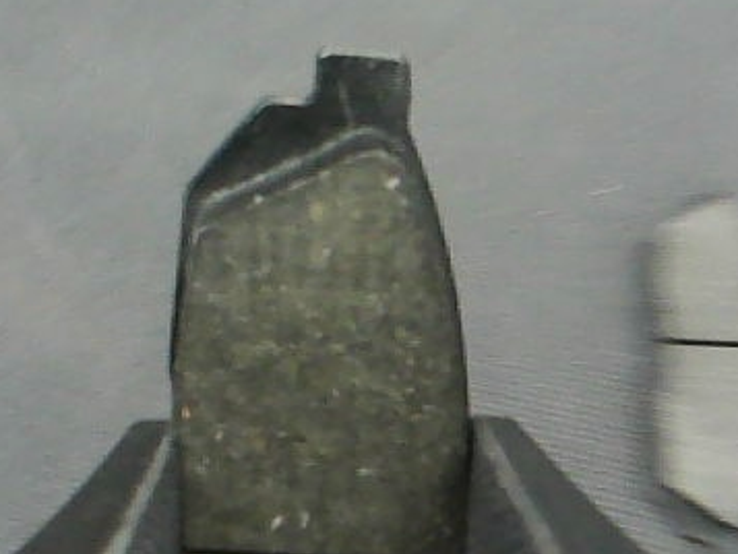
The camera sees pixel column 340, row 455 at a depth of 119 mm.
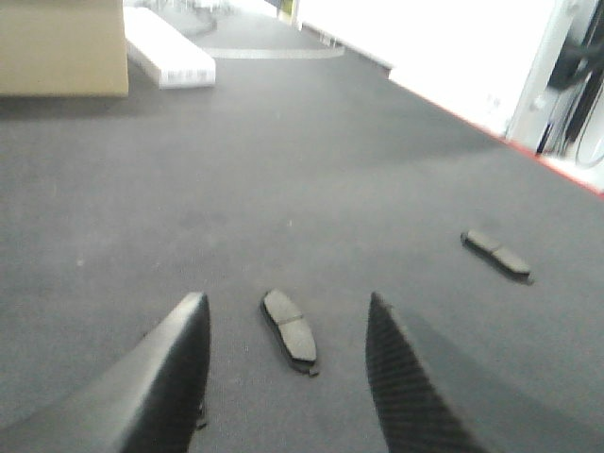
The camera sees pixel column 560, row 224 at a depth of 763 mm.
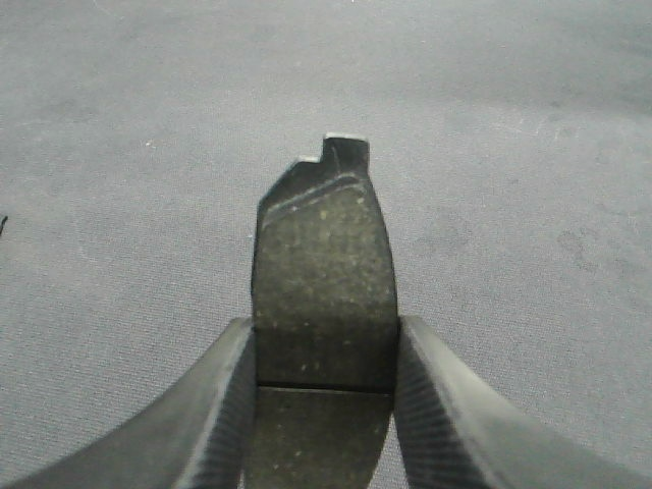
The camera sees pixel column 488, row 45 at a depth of 677 mm.
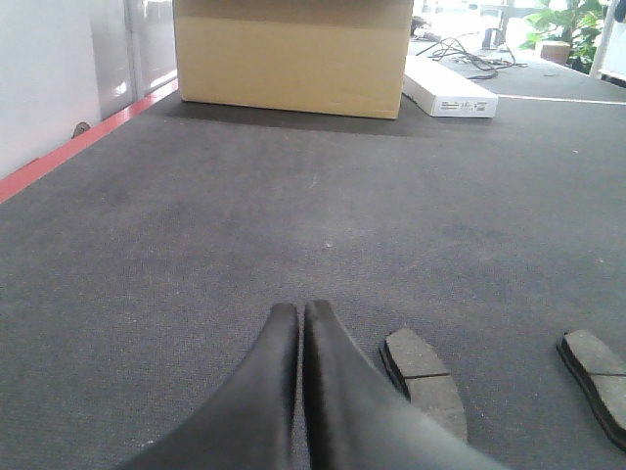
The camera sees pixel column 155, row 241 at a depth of 487 mm.
